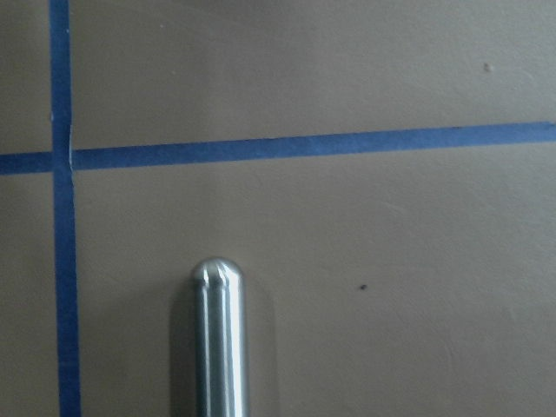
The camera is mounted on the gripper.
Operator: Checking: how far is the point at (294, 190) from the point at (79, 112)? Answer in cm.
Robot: 10.8 centimetres
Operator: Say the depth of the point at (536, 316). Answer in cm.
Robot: 18.5 centimetres
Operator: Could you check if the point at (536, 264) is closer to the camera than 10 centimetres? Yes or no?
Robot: no
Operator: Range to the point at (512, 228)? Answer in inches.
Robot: 7.4 inches
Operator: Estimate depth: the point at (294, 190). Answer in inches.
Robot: 7.4 inches
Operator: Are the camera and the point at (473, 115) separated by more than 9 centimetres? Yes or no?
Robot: yes
